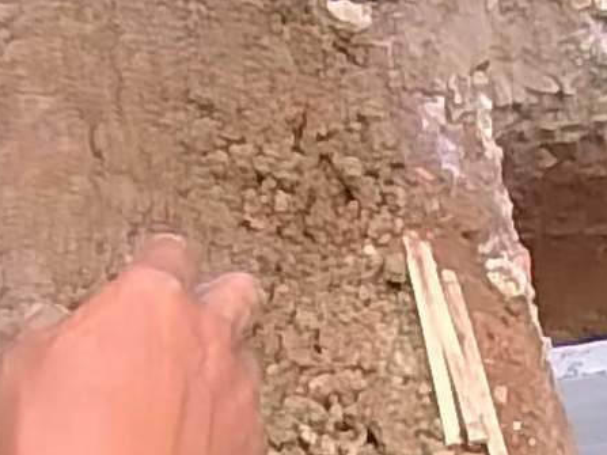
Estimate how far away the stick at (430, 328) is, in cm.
100.4
